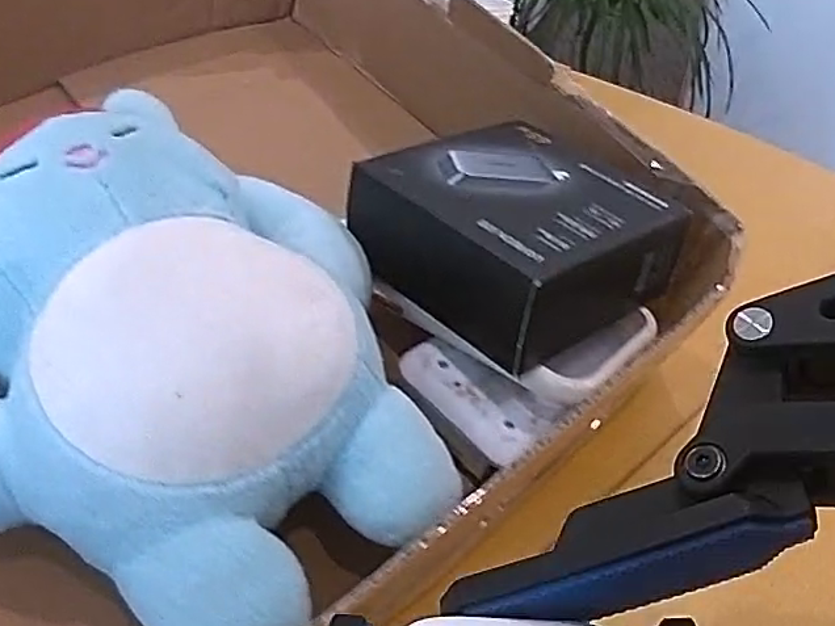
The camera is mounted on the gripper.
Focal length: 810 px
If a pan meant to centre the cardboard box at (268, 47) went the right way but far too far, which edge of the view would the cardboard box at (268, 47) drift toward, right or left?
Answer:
right
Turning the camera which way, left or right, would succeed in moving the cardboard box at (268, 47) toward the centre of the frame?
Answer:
left
